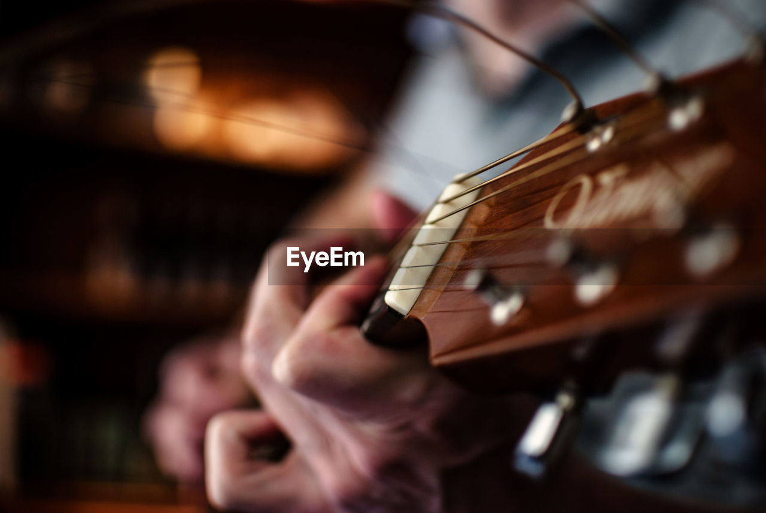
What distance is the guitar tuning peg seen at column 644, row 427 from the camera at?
About 19.4 centimeters
